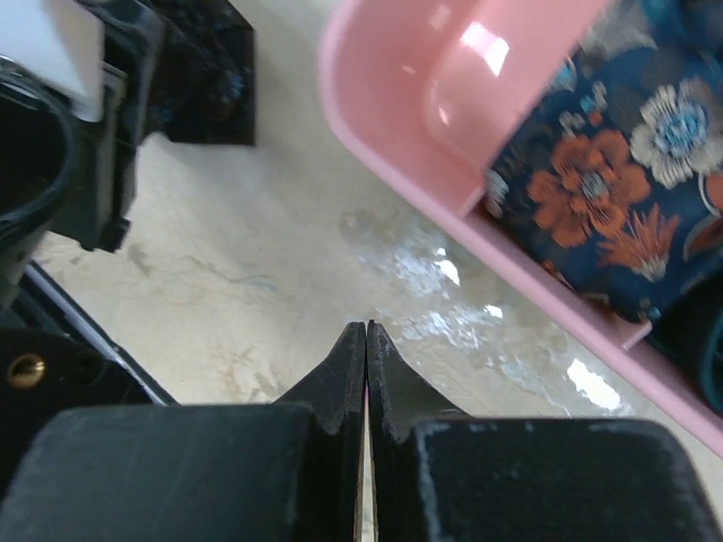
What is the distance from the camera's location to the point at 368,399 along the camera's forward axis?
86mm

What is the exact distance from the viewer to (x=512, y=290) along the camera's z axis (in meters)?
0.208

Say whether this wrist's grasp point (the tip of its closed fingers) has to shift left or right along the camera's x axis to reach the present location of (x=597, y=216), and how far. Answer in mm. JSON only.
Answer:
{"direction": "right", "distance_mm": 65}

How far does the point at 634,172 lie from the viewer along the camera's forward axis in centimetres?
11.7

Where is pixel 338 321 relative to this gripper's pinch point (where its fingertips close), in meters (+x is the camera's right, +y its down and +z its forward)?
(-0.016, 0.006, 0.097)

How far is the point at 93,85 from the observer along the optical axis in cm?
10.7

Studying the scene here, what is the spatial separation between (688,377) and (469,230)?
8.2 centimetres

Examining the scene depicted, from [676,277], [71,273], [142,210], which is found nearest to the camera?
[676,277]

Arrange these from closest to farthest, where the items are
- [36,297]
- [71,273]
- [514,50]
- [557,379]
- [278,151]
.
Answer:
[514,50]
[557,379]
[278,151]
[71,273]
[36,297]

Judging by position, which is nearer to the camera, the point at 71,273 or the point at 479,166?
the point at 479,166

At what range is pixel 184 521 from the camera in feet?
0.094

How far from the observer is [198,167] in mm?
256

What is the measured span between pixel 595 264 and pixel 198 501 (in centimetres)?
12.6

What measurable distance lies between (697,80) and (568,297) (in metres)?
0.061

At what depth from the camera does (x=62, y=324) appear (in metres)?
0.334

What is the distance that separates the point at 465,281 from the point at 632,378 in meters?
0.103

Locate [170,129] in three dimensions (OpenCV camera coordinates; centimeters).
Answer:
(-11.4, -8.4, 25.1)

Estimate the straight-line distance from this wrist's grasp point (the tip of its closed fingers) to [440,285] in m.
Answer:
0.081

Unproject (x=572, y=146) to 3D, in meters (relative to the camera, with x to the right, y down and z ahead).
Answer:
(0.053, -0.034, 0.115)

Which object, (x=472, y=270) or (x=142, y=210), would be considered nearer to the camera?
(x=472, y=270)

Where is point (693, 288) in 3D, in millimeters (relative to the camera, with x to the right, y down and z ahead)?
(85, 3, 115)

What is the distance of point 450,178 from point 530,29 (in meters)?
0.079

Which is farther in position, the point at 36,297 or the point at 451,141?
the point at 36,297

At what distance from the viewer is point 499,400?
0.223 metres

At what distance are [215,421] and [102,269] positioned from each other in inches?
12.71

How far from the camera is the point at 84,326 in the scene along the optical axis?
1.073ft

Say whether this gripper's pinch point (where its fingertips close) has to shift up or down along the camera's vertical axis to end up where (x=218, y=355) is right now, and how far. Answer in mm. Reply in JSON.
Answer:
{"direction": "down", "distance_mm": 31}
